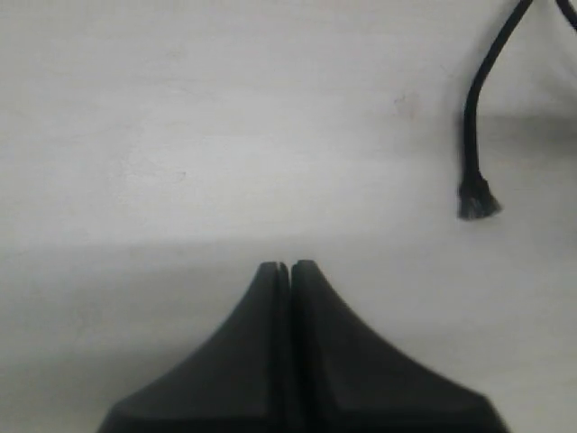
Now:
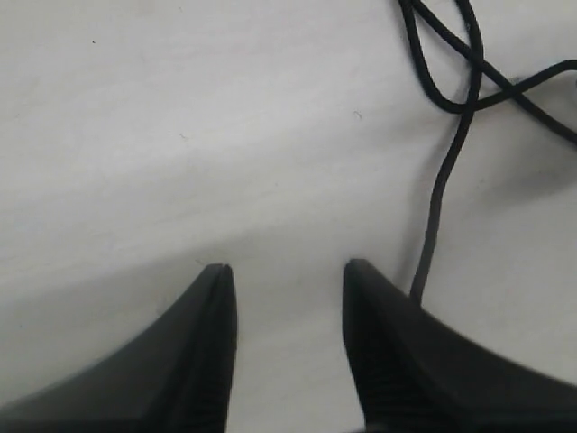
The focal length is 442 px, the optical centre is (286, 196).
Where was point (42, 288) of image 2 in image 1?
[299, 44]
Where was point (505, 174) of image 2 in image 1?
out of view
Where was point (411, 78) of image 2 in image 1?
out of view
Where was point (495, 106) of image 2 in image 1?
out of view
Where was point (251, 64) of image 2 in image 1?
out of view
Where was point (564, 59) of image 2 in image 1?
out of view
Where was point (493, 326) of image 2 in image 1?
out of view
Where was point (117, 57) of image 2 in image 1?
out of view
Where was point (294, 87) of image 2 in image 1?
out of view
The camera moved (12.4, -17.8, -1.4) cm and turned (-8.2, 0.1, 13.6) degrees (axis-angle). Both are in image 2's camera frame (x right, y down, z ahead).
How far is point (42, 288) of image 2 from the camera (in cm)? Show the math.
In image 1: (299, 44)
Lens distortion: small
Corrected for the turn = (299, 44) rotated by (8.2, -0.1, -13.6) degrees = (253, -29)
Disparity in y = -29 - 288 = -317 px
Pixels from centre = -29 - 196 = -225 px
Depth = (focal length × move down - pixels from centre × move ahead) / disparity = (442 × (-17.8) - (-225) × (-1.4)) / (-317) = (-7867.6 - 315) / (-317) = -8182.6 / (-317) = 25.8 cm
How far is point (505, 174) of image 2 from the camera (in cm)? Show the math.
In image 1: out of view, so can't triangulate
Estimated depth ≈ 31.1 cm
